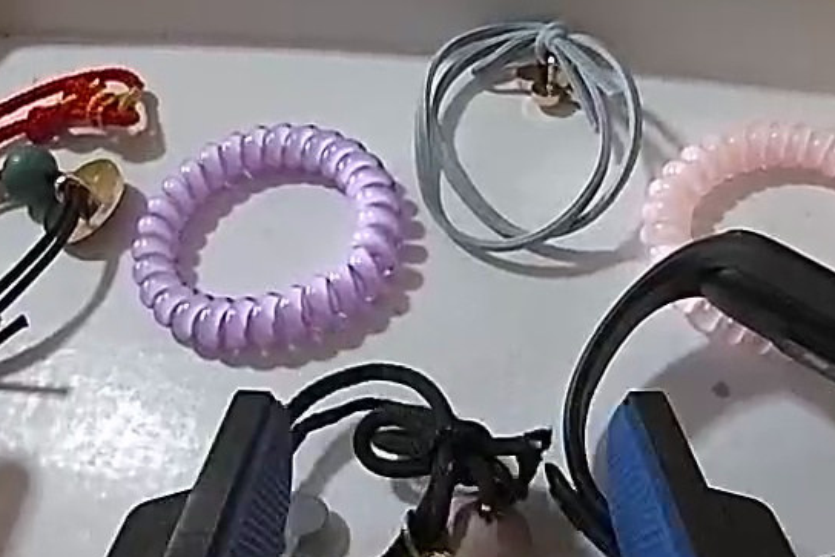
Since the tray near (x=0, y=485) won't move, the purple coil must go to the left in the image to meet it.
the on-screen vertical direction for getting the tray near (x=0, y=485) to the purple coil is up
